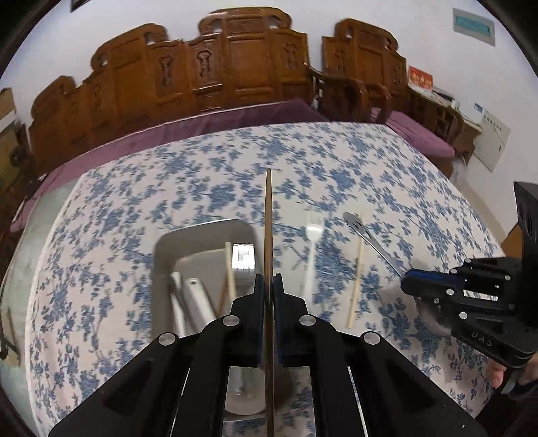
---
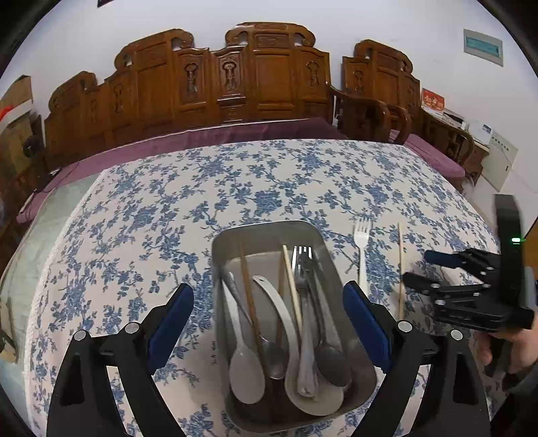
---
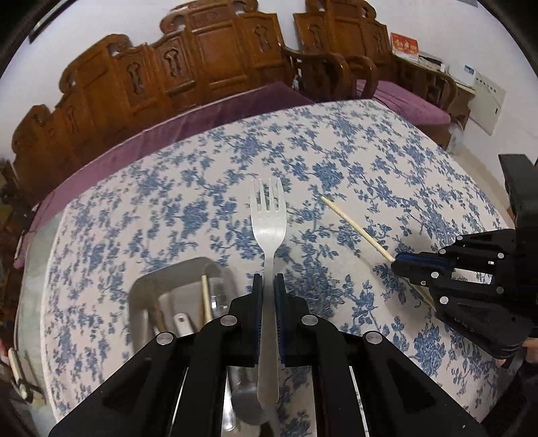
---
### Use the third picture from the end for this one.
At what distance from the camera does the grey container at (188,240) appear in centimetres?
24.7 cm

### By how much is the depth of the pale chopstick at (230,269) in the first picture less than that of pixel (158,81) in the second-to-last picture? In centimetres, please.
58.8 cm

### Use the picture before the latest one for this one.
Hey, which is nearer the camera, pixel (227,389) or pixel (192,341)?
Pixel (227,389)

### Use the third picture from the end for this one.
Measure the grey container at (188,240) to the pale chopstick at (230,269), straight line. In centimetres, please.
6.3 cm

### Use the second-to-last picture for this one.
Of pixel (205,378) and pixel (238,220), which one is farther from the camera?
Pixel (238,220)

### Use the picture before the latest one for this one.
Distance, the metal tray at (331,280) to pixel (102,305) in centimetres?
30.3 cm

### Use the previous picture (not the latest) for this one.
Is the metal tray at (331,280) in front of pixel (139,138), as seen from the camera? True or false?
True

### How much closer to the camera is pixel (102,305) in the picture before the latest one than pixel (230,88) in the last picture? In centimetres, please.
68.9 cm

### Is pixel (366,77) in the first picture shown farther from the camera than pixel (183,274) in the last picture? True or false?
True

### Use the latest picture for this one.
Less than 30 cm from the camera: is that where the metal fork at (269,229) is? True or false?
True

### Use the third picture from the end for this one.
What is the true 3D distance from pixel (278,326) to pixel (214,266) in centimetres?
19.4 cm

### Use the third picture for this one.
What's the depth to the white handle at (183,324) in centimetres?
21.1 cm

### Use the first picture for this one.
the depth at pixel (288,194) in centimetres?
34.8 cm

